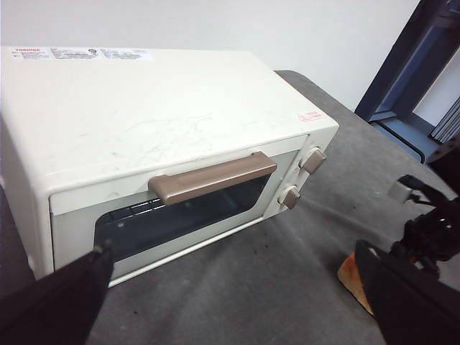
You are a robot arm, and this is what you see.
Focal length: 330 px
(1) Forward distance along the gripper's pointing direction, fingertips to the handle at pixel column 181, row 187 in millimeters? Answer in a sentence.
Solution: The forward distance from the fingertips along the gripper's pointing direction to the handle is 148 mm.
